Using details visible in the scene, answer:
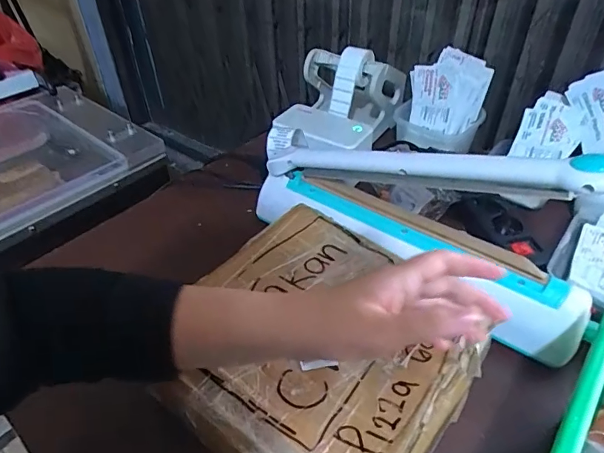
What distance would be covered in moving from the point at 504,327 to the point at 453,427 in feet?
0.376

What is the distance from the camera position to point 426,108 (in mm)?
721

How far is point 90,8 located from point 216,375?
1.519 m

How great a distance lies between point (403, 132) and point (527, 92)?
0.237 metres

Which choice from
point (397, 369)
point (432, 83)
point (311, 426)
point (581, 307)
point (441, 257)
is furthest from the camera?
point (432, 83)

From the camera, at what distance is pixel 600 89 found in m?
0.643

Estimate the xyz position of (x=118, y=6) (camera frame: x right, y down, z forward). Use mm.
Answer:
(-655, -784, 1593)

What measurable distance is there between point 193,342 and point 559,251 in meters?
0.452

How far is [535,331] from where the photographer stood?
46.6cm

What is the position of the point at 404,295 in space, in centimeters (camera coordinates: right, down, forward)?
(6.7, 4.5, 30.1)

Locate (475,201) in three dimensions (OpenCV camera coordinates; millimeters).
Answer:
(236, -33, 627)

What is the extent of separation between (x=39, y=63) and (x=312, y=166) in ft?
2.606

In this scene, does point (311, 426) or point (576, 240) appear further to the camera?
point (576, 240)

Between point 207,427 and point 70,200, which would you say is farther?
point 70,200

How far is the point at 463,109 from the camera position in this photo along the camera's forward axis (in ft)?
2.275

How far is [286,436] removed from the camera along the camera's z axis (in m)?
0.342

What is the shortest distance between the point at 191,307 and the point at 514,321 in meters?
0.335

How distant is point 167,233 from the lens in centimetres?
70.6

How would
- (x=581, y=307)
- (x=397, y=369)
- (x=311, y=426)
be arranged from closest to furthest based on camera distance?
(x=311, y=426)
(x=397, y=369)
(x=581, y=307)

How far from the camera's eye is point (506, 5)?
749mm

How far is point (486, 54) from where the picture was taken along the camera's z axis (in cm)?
79.7

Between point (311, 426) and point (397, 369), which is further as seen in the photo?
point (397, 369)

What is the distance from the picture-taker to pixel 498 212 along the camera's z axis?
0.614 meters
